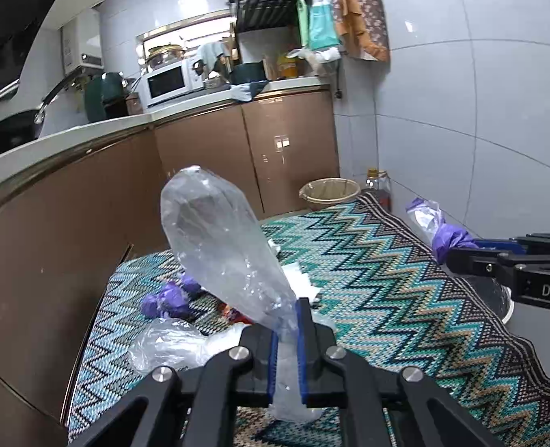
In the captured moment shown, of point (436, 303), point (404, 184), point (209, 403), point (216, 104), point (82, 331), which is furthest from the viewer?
point (216, 104)

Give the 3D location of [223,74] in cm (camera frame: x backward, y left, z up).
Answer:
(-137.4, 34.2, 96.2)

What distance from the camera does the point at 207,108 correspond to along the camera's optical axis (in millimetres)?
1071

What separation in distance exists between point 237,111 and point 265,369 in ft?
3.929

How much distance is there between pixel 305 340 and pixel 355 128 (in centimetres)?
115.2

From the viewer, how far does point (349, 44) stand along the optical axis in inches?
31.96

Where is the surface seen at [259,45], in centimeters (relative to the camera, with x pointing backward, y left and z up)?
(-140.2, 12.3, 123.5)

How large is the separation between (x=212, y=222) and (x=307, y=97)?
121.0 cm

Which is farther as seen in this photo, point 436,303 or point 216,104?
point 216,104

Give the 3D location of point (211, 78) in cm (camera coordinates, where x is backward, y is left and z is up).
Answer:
(-140.3, 42.6, 95.4)

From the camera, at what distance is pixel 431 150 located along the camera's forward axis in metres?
0.742

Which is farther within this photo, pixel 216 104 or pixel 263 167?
pixel 263 167

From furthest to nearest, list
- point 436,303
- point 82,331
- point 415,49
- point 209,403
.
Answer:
point 415,49 → point 82,331 → point 436,303 → point 209,403

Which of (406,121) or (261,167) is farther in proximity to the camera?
(261,167)

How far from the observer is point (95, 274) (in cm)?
46.2

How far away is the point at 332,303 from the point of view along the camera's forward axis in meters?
0.308

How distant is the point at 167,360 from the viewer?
5.18 inches

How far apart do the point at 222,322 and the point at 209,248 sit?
0.242 metres

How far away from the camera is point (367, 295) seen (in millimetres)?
307

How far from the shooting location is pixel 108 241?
1.816ft

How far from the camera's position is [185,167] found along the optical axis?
1.177 metres

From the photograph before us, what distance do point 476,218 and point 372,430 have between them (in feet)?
2.699

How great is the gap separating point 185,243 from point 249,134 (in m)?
1.153
